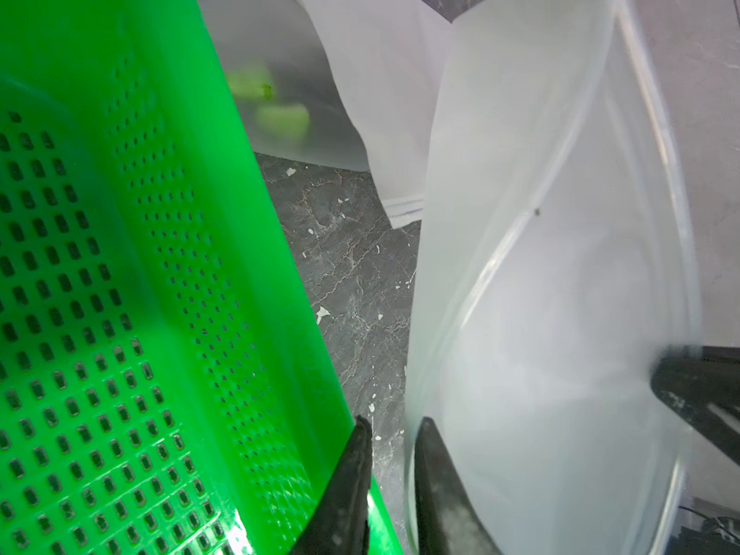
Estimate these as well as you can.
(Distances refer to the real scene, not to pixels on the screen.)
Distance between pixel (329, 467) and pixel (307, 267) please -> 0.126 m
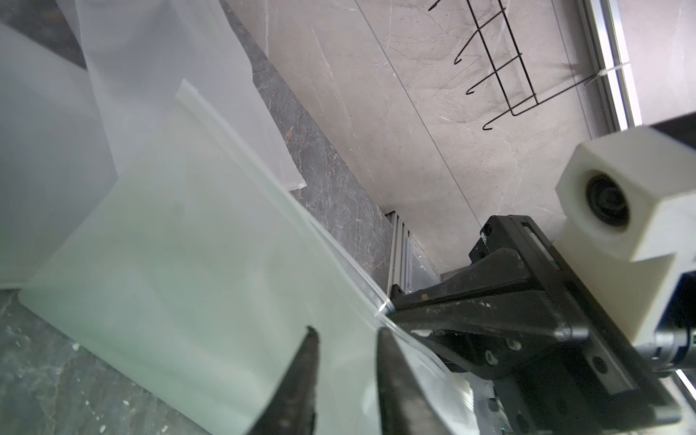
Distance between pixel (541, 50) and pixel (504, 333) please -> 0.528 m
